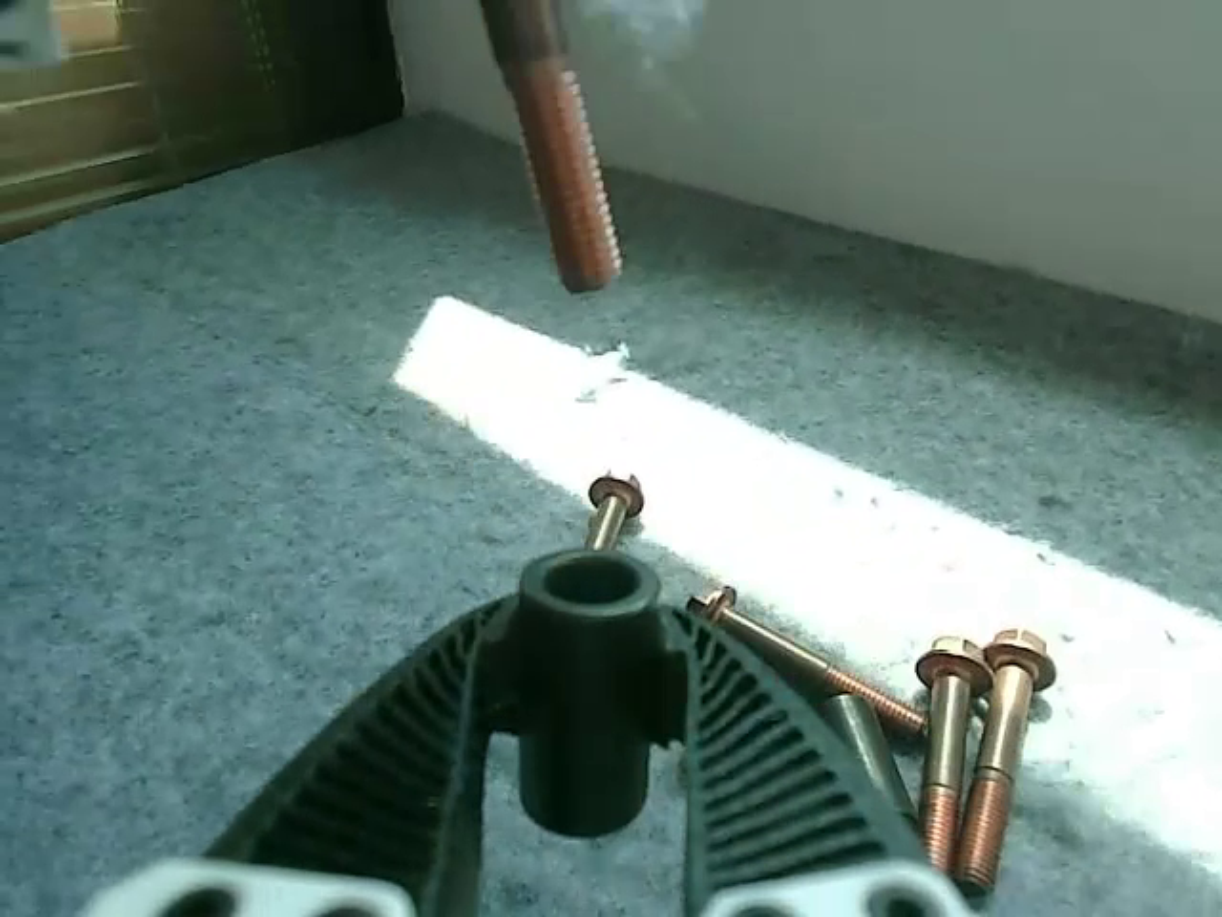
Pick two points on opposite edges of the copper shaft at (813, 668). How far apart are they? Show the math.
Physical size ≈ 7.1 cm
Endpoints: (697, 600), (922, 732)
Size in pixels = √((922 - 697)² + (732 - 600)²) = 261 px
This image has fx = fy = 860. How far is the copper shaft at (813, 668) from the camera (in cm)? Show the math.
Distance from the camera = focal length · physical size / size in pixels = 860 · 7.1 / 261 = 23.4 cm
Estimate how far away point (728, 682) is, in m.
0.106
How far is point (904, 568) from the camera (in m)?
0.287
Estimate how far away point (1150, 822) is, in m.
0.215
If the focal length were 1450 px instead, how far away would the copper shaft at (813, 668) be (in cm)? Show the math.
Distance from the camera = focal length · physical size / size in pixels = 1450 · 7.1 / 261 = 39.4 cm
